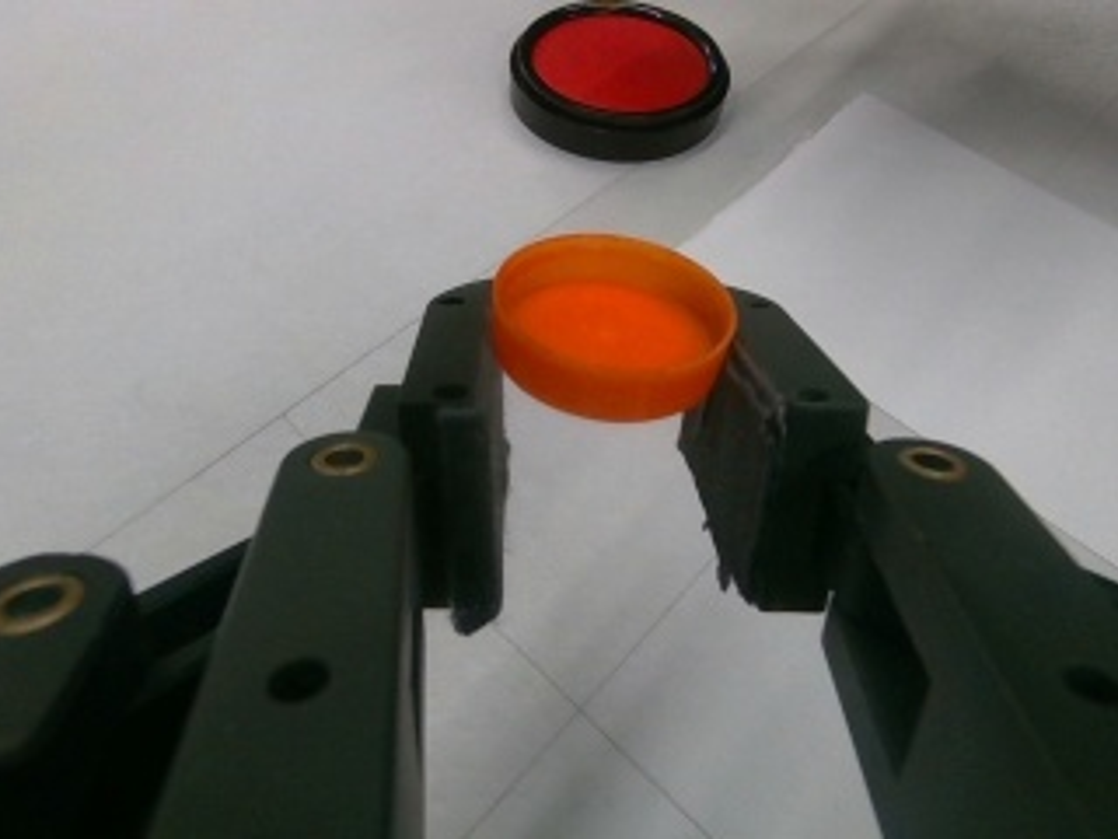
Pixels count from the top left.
### Cutting a taut straight cable from the camera to each object, which object, the orange cap at pixel (599, 305) or the black-rimmed red disc, gets the longer cable?
The black-rimmed red disc.

### If a sonar at the camera pinged, whose echo would come back last, the black-rimmed red disc or the orange cap at pixel (599, 305)?
The black-rimmed red disc.

